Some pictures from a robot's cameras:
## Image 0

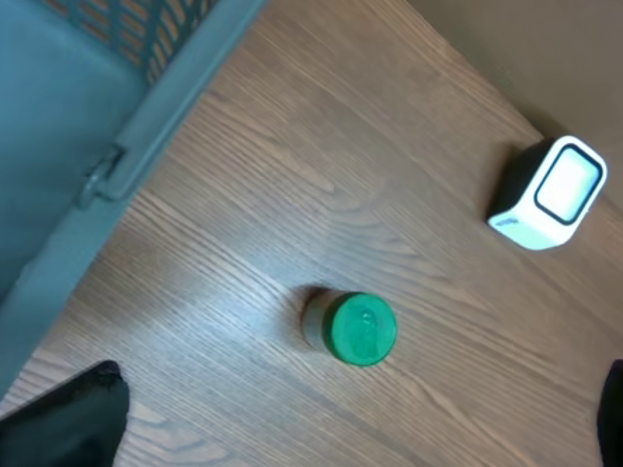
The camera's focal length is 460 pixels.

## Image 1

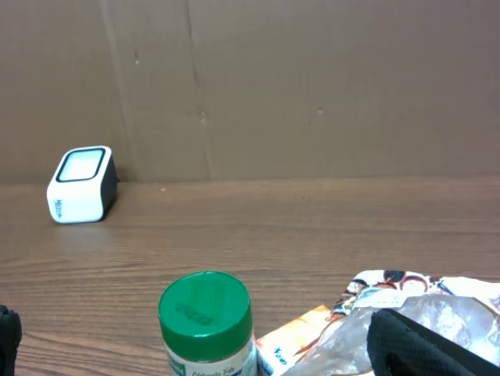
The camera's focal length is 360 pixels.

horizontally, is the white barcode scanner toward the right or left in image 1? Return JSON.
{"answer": "left"}
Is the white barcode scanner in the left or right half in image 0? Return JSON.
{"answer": "right"}
